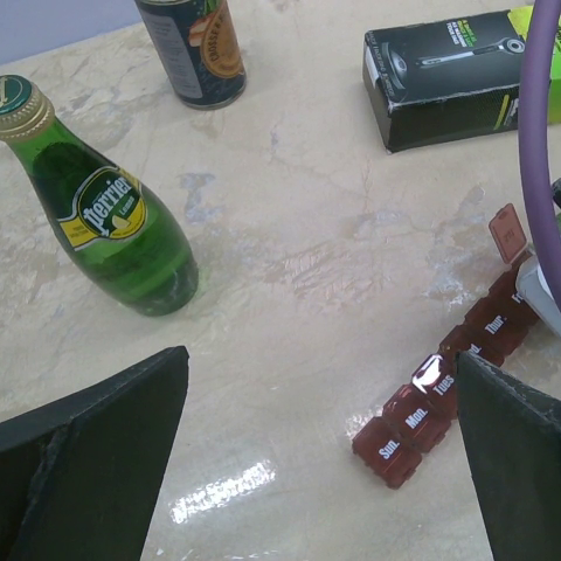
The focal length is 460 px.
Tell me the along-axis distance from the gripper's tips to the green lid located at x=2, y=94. around 11.3 centimeters
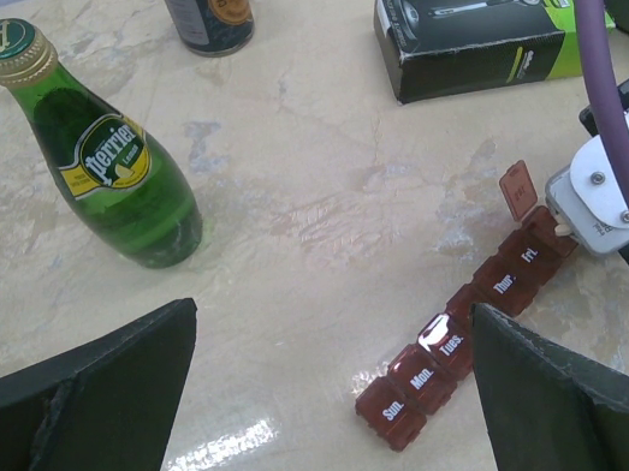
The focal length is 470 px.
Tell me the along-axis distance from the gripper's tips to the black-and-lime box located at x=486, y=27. around 30.1 centimeters
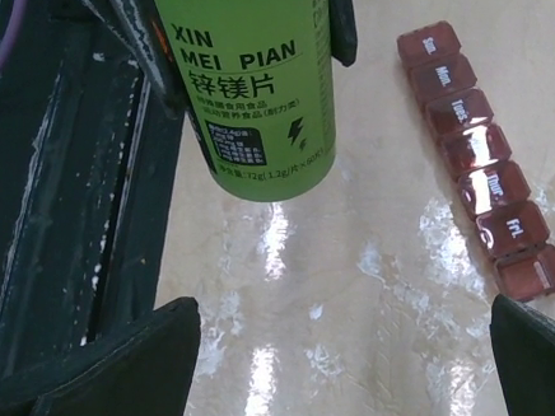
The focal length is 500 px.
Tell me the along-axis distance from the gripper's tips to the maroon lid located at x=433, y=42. around 24.5 centimeters
